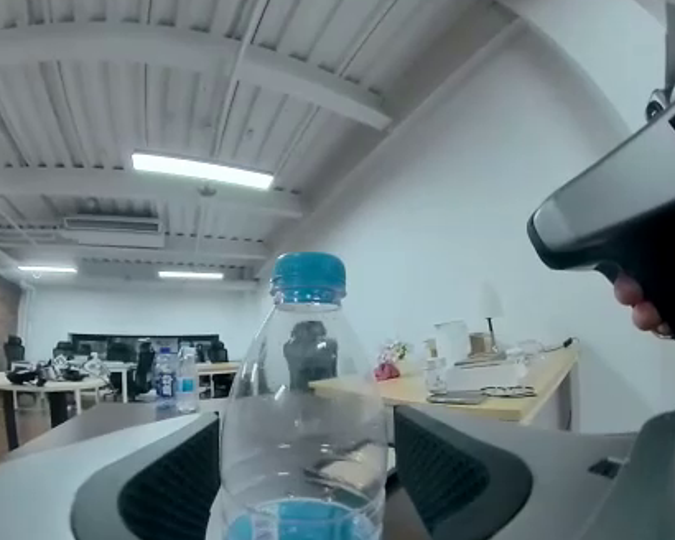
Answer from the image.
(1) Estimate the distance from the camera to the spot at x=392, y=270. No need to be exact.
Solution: 2.2 meters
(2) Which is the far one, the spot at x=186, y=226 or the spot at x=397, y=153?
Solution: The spot at x=186, y=226
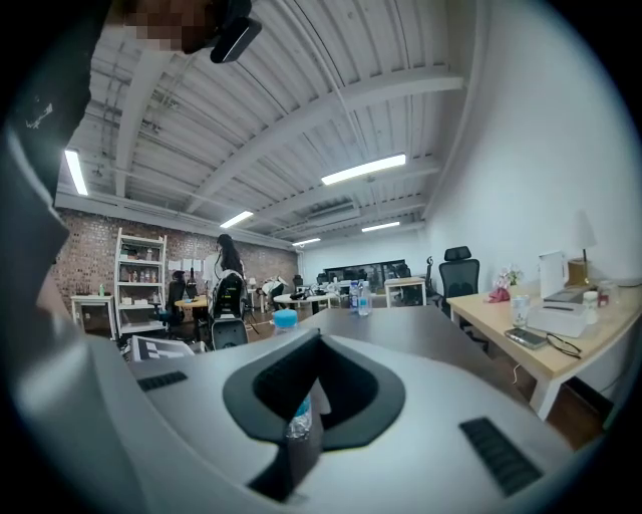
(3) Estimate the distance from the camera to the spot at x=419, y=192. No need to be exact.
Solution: 3.7 meters
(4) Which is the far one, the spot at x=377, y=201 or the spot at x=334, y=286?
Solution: The spot at x=377, y=201
